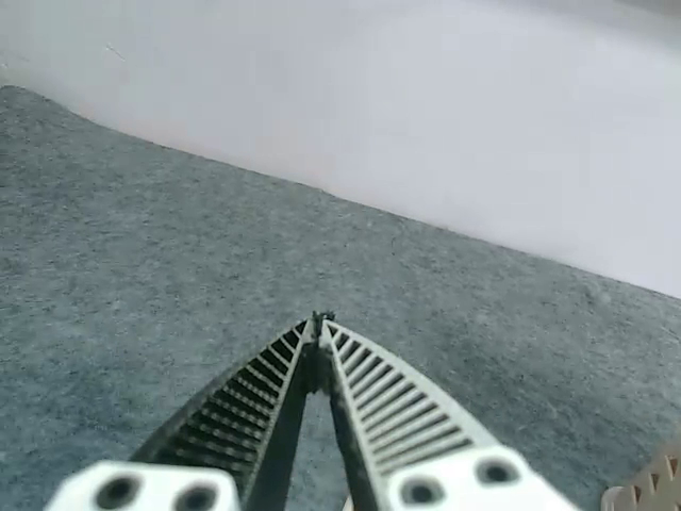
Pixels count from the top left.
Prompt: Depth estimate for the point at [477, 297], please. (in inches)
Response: about 16.3 inches

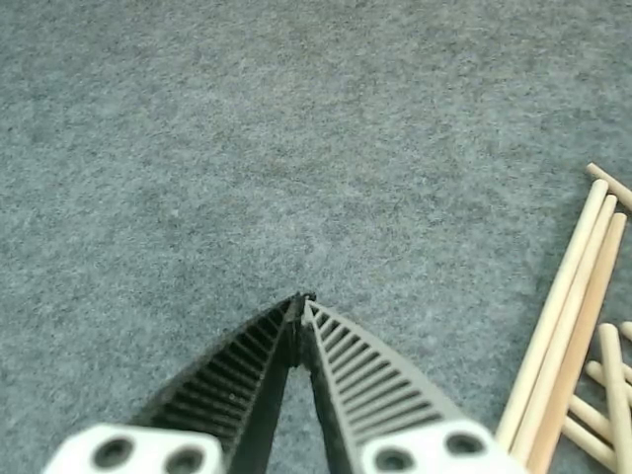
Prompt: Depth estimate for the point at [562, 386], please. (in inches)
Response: about 5.8 inches

